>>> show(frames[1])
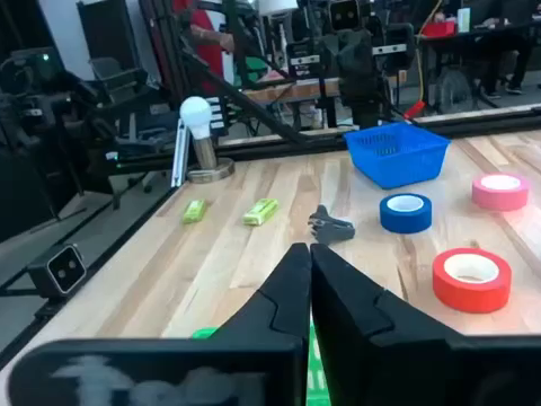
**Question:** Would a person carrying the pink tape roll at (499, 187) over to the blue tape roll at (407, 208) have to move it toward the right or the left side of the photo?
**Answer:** Left

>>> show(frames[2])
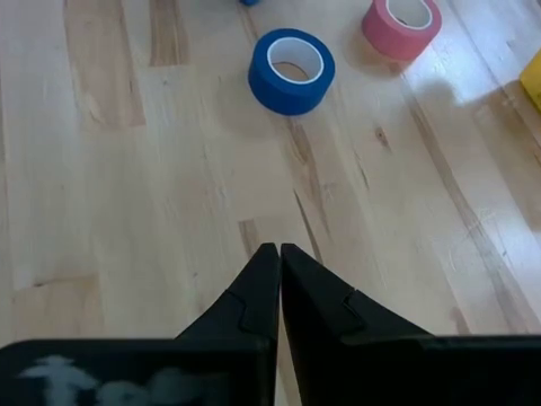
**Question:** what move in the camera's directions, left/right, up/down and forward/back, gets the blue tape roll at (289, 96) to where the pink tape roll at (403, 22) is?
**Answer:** 0.105 m to the right; 0.083 m up; 0.062 m forward

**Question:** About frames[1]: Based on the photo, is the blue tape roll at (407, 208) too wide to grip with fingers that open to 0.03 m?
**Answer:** Yes

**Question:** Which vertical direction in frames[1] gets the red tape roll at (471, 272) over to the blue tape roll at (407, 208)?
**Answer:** Up

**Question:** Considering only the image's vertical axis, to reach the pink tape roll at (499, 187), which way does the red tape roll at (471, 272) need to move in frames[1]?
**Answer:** Up

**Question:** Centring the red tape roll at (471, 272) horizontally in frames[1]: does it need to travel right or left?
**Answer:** Left

